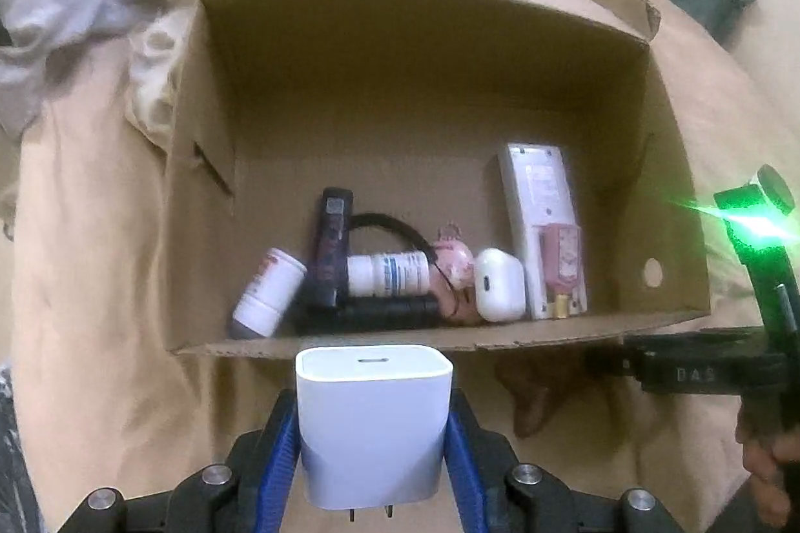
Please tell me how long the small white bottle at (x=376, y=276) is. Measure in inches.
About 1.9 in.
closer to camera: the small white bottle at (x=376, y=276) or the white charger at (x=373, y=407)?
The white charger.
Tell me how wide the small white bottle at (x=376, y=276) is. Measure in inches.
About 1.0 in.
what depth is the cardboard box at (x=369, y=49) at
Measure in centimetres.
About 21.5 cm.
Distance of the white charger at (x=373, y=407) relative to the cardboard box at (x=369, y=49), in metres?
About 0.217 m.
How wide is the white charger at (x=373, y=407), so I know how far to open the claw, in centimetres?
About 3.8 cm.
